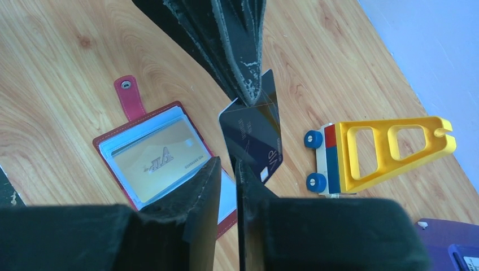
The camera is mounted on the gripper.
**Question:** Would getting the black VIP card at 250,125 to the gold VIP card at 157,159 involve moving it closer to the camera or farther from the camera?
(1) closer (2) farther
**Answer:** (2)

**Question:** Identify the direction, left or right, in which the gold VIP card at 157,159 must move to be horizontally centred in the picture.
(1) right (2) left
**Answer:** (1)

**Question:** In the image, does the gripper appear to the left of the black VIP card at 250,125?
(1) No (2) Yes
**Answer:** (2)

